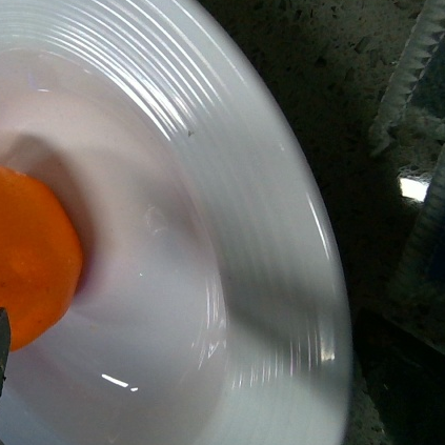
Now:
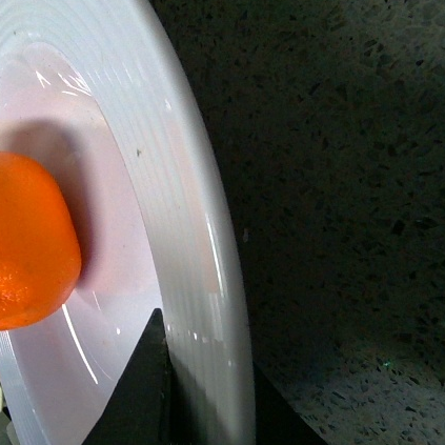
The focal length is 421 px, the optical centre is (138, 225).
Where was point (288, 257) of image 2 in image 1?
moved
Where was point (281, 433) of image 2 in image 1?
on the gripper
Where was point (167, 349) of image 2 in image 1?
on the gripper
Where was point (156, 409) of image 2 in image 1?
on the gripper
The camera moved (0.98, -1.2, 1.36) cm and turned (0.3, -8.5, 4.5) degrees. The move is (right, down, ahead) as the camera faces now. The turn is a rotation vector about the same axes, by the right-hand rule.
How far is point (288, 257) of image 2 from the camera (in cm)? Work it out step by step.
Same point in image 1: it moved, so can't triangulate
Depth by eye ≈ 11.2 cm
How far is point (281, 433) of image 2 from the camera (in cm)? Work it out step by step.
Same point in image 1: it moves with the camera, so can't triangulate
Depth by eye ≈ 6.3 cm
